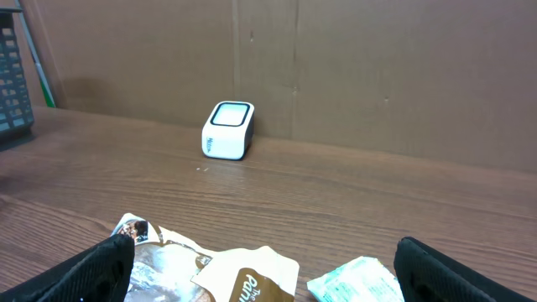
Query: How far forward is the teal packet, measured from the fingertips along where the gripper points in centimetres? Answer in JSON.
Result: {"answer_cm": 11.5}
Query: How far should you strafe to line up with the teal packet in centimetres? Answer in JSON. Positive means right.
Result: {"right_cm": 9.2}
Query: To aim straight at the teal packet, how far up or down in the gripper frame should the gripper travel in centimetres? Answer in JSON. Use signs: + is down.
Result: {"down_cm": 15.4}
